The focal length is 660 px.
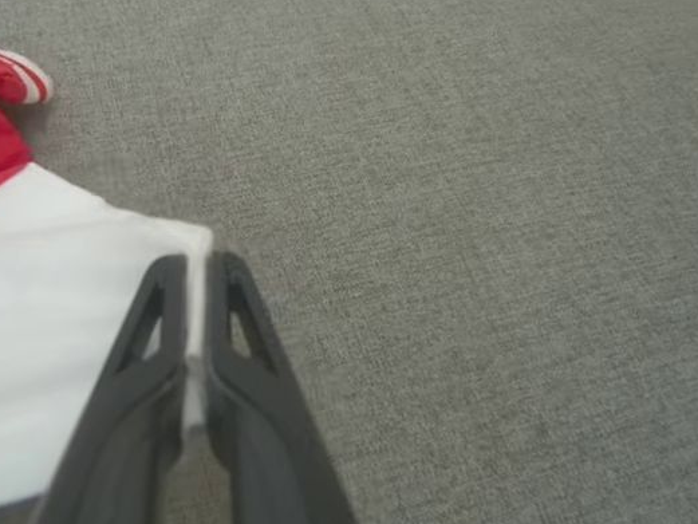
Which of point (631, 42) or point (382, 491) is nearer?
point (382, 491)

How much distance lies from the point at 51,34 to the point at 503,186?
0.538ft

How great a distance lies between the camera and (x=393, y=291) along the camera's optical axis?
0.177 meters

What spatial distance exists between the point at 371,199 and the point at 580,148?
2.67 inches

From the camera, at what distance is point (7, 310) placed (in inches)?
5.30

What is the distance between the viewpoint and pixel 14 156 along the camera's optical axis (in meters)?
0.171

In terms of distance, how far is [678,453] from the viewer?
16.7 centimetres

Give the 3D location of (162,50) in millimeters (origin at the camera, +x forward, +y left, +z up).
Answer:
(219, 64, 74)

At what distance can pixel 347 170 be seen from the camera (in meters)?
0.196

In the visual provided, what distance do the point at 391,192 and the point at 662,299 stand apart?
73 millimetres

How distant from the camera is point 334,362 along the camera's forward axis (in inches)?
6.53

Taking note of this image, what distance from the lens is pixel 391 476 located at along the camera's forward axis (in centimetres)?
15.4

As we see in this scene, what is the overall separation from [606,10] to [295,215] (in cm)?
15.6

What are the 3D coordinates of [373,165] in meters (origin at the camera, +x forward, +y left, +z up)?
(0.198, -0.007, 0.028)

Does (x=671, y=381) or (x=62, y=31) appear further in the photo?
(x=62, y=31)

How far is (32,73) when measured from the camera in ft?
0.639

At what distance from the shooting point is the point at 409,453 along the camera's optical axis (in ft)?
0.516

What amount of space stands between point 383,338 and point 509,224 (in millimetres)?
51

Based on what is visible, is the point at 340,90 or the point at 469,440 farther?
the point at 340,90

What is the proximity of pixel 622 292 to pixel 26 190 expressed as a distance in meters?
0.155

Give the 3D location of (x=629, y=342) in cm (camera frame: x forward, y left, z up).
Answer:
(18.0, -6.7, -1.9)
